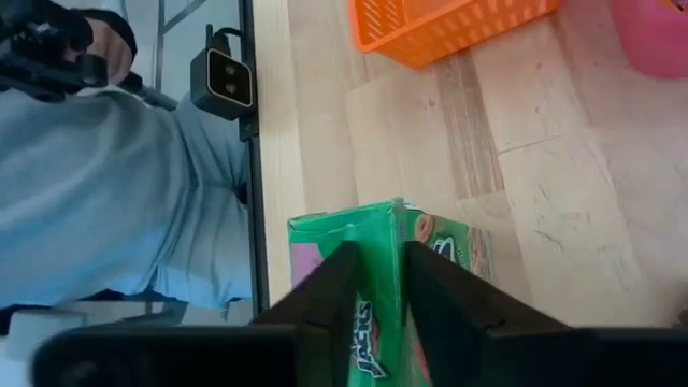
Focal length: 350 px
Of the spot at (654, 310) and the spot at (572, 95), which is a longer way from the camera?
The spot at (572, 95)
Of the spot at (28, 19) and the spot at (522, 242), which is a longer way from the camera?
The spot at (28, 19)
Of the spot at (36, 299) and the spot at (522, 25), which is a longer way from the camera?
The spot at (36, 299)
What's the camera's distance to the spot at (597, 302) in m?
Around 0.160 m
In the actual world, the spot at (28, 19) is how far from the spot at (36, 299) in m?
Around 0.415 m
In three-dimensional space, how far apart are the spot at (597, 302) and the spot at (572, 95) in m?
Around 0.103 m
How far is the spot at (522, 25) from the spot at (522, 242) in m?
Around 0.122 m
